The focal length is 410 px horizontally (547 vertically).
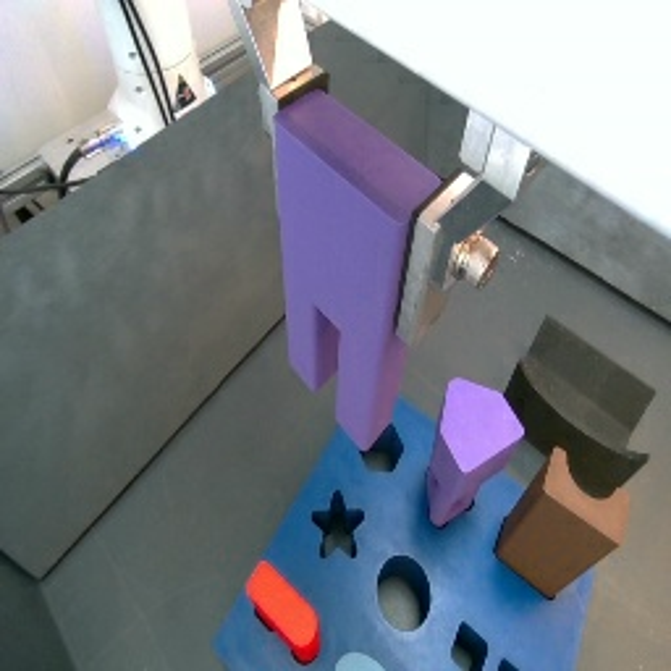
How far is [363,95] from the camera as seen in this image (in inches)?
22.85

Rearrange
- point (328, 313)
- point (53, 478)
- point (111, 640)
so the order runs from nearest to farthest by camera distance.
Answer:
1. point (328, 313)
2. point (111, 640)
3. point (53, 478)

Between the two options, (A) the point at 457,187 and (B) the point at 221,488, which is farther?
(B) the point at 221,488

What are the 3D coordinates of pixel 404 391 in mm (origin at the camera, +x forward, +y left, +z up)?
(472, -89, -46)

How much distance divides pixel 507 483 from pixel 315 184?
1.044 ft

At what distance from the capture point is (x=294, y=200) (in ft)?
0.47

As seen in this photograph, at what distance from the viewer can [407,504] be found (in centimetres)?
36.0

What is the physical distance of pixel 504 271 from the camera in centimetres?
55.8

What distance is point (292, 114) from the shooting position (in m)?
0.13

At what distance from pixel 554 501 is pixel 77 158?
0.69m

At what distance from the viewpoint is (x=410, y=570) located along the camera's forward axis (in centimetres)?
35.4

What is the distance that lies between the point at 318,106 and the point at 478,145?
59 millimetres

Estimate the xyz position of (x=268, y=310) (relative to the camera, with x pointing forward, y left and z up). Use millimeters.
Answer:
(508, 73, 26)

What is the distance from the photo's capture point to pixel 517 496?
360mm

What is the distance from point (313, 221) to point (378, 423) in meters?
0.08

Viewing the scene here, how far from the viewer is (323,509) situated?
1.179ft

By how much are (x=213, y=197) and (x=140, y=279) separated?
0.352 ft

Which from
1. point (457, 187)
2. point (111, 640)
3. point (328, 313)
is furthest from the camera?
point (111, 640)

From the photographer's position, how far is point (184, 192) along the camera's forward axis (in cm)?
45.0

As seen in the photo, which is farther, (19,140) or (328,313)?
(19,140)

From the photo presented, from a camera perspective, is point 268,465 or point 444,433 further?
point 268,465

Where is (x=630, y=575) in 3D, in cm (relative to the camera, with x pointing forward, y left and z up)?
(37.5, -27.9, -16.4)

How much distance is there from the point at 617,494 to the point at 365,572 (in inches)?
7.26
